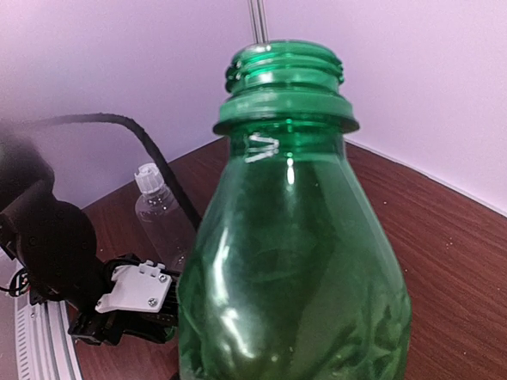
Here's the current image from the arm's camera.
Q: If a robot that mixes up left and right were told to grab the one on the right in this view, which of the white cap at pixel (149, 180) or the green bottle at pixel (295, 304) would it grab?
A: The white cap
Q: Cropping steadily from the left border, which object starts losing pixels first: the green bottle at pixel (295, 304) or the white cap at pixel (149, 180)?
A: The white cap
